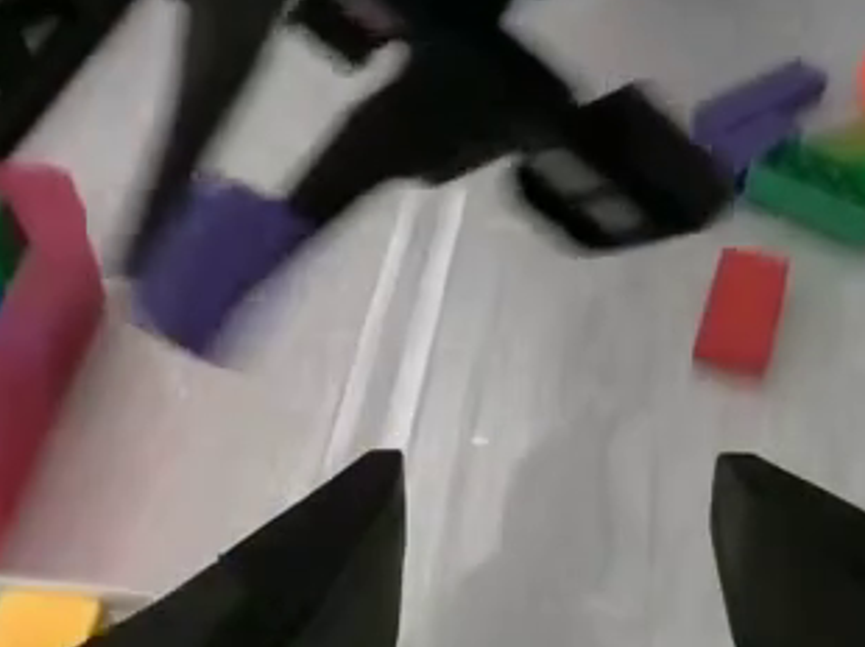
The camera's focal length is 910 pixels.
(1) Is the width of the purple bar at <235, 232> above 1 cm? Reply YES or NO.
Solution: YES.
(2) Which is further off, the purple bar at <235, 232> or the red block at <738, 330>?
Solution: The red block.
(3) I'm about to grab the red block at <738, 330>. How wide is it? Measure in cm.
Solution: 3.0 cm.
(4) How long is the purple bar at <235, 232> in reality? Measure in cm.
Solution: 3.5 cm.
